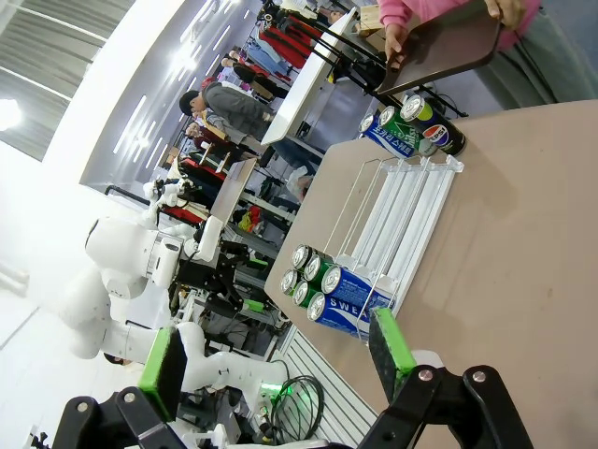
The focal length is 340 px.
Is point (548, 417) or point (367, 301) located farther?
point (367, 301)

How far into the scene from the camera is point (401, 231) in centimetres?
66.8

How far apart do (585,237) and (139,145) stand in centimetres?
586.8

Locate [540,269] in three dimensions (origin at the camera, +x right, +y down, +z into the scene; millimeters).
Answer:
(322, 49, 373)

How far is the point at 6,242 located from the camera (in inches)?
132.47

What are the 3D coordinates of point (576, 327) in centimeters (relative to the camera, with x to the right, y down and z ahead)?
(32.8, 11.2, 29.4)

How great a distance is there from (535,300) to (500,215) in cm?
15.8

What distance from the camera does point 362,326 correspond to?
22.59 inches

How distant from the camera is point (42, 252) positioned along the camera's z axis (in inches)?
141.52

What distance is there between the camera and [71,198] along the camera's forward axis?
3.772 metres

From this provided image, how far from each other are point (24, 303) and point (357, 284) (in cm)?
469.8

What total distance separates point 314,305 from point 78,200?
14.451ft

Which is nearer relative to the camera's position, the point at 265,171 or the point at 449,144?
the point at 449,144

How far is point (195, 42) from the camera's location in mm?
4725

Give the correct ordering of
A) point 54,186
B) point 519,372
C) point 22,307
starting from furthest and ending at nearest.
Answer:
1. point 54,186
2. point 22,307
3. point 519,372

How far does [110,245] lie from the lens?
0.520 metres

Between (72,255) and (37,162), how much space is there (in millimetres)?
1384

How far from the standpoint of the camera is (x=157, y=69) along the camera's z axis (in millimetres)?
4510

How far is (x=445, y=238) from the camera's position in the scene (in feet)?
1.841

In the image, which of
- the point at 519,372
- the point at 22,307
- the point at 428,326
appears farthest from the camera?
the point at 22,307

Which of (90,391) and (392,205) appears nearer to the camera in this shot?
(392,205)

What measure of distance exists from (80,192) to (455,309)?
462.8 cm

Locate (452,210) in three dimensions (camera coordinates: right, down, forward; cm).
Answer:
(27.6, -4.1, 57.2)
